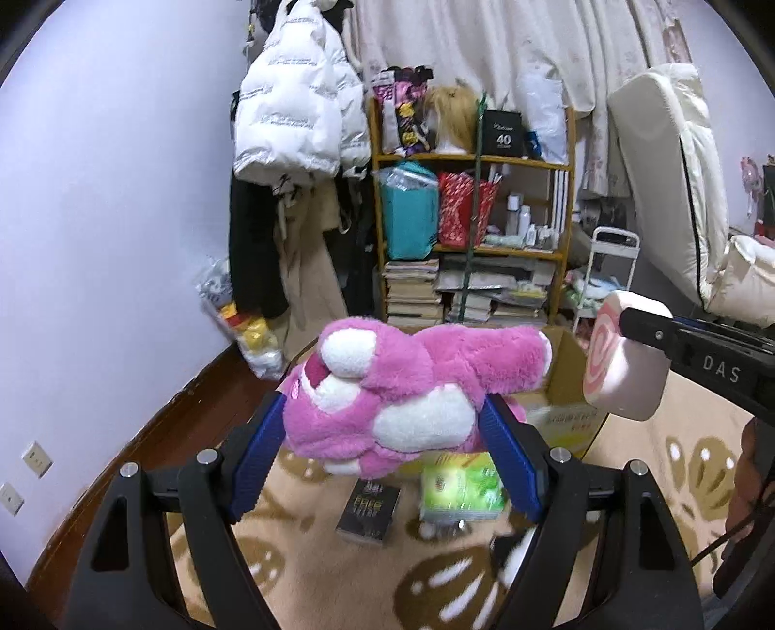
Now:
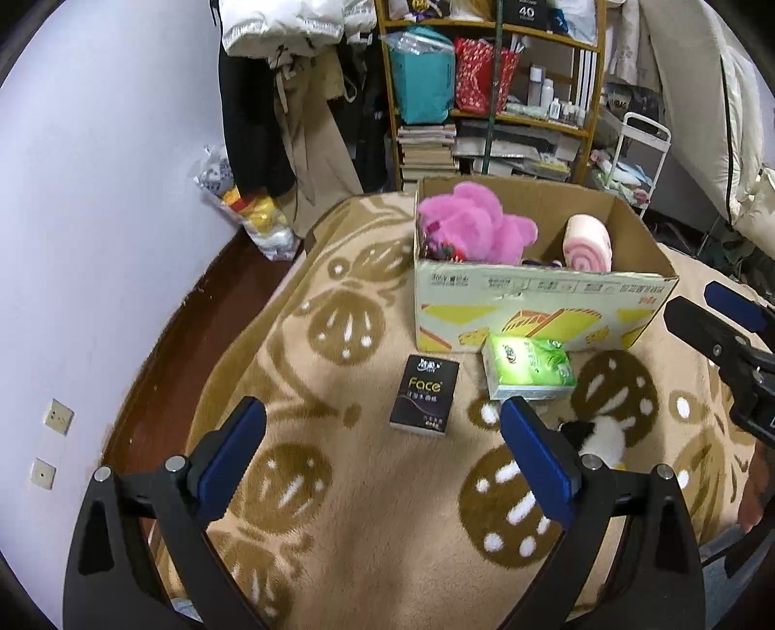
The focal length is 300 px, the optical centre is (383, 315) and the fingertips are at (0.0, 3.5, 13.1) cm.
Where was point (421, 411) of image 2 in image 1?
[362, 524]
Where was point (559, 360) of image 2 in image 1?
[488, 487]
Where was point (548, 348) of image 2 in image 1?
[479, 476]
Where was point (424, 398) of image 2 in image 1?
[366, 514]
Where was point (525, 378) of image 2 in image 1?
[451, 504]
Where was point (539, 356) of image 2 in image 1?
[468, 485]
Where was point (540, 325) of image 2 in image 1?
[476, 455]
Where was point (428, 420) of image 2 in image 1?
[368, 531]
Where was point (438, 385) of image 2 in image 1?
[379, 505]
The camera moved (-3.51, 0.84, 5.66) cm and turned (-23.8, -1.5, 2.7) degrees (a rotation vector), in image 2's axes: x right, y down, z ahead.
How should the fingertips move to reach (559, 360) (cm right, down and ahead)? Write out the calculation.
Match in image 1: (488, 487)
Lens distortion: too large to triangulate
Depth by eye: about 21.5 cm
Right of the camera: about 14.6 cm
Down from the camera: about 3.7 cm
From the fingertips = (right, down, depth) - fingertips = (14.6, 3.7, 21.5) - (0.0, 3.5, 13.1) = (14.6, 0.2, 8.4) cm
Between the fingers? no
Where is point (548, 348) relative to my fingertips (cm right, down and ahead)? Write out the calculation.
Match in image 1: (479, 476)
Lens distortion: large, but it mostly cancels out here
Corrected for the turn = (479, 476) rotated by (23.8, 1.5, -2.7) degrees = (480, 335)
Disparity in x = 480 - 548 = -68 px
Pixels from centre = 480 - 383 = 97 px
Depth = (focal length * move right - pixels from centre * move ahead) / disparity = (300 * (-3.51) - 97 * 5.66) / (-68) = (-1053 - 549.02) / (-68) = -1602.02 / (-68) = 23.6 cm
Right of the camera: about 14.7 cm
Down from the camera: about 2.9 cm
From the fingertips = (right, down, depth) - fingertips = (14.7, 2.9, 23.6) - (0.0, 3.5, 13.1) = (14.7, -0.6, 10.5) cm
Between the fingers? no
